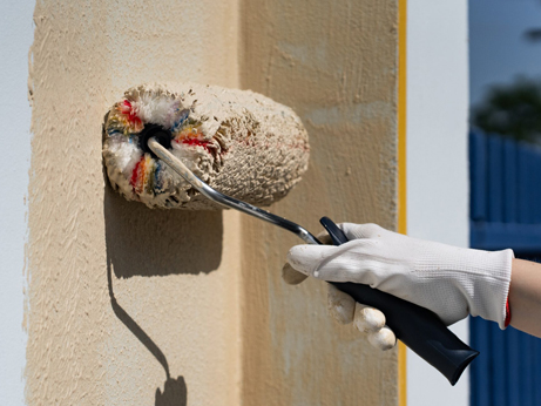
Input: The white glove — how wide is it in reality? A rough figure will do.
Output: Approx. 0.08 m.
Input: Please, the length of the roller handle? A rough figure will do.
Output: Approx. 0.15 m.
Input: How wide is the roller handle from the gripper's point of view? A rough figure will do.
Output: Approx. 0.03 m.
